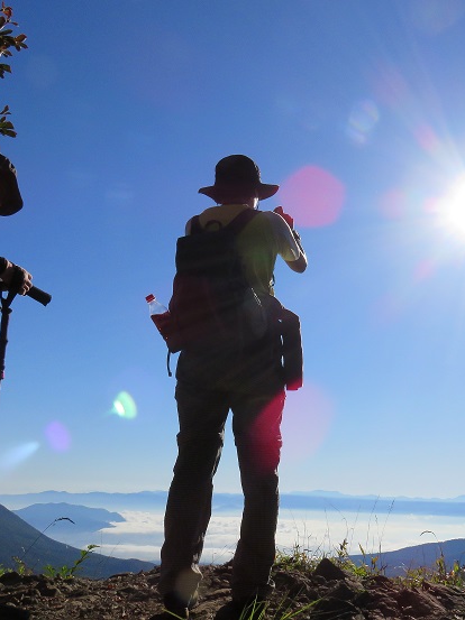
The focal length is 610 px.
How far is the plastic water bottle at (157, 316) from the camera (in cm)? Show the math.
Opposite edges: (151, 293), (165, 339)
Real span ≈ 29.4 cm
Span in the image = √((165 − 151)² + (339 − 293)²) = 48 px
Depth = focal length × real span ÷ span in the image = 610 × 29.4 ÷ 48 = 373.6 cm
